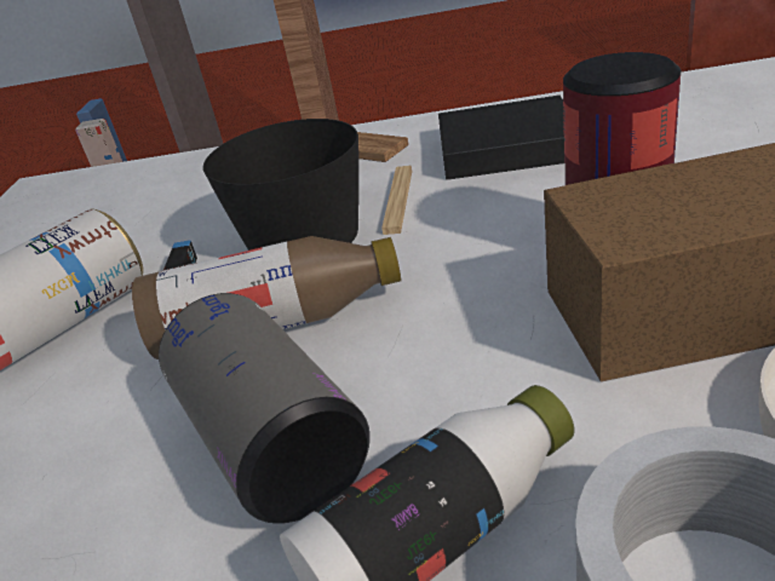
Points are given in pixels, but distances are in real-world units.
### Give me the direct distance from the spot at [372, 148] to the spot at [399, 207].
Roughly 5.0 inches

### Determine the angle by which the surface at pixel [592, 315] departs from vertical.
Roughly 0 deg

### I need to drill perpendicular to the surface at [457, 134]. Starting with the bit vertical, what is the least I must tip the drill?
Roughly 0 deg

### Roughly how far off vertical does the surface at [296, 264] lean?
Roughly 56 deg

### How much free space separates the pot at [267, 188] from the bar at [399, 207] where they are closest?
Roughly 0.8 inches

